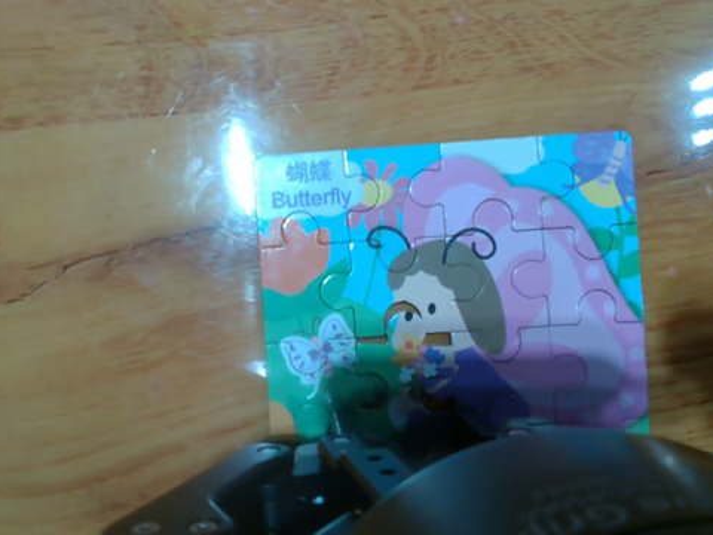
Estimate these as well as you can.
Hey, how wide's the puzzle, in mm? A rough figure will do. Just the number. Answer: 117
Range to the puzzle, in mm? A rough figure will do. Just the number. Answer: 209
